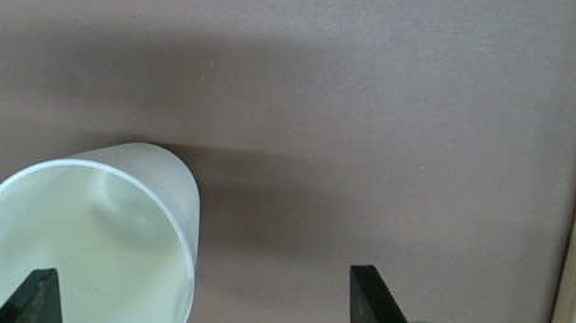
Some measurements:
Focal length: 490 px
Compute the lateral displacement of the cup from the center of the fingertips. Use centimetres. Count right as positive.
-5.0

how far do I still have to push forward to be even with the cup
Use centimetres.
7.2

